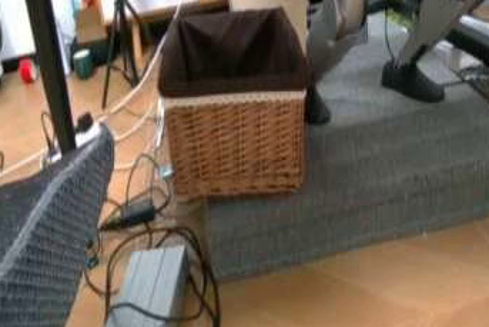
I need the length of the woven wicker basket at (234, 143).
The longest measurement of the woven wicker basket at (234, 143) is around 11.4 inches.
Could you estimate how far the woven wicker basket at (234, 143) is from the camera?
The woven wicker basket at (234, 143) has a depth from the camera of 39.4 inches.
